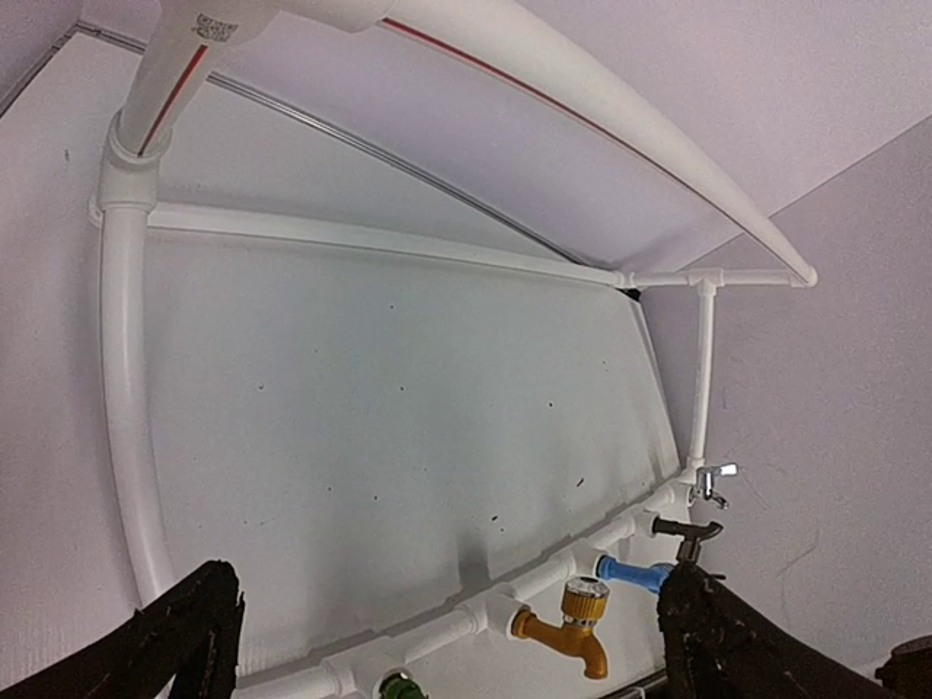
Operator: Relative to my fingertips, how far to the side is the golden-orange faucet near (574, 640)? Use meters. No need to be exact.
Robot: Approximately 0.10 meters to the right.
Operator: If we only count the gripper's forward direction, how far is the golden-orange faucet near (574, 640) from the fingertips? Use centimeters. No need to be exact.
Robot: Approximately 15 centimeters.
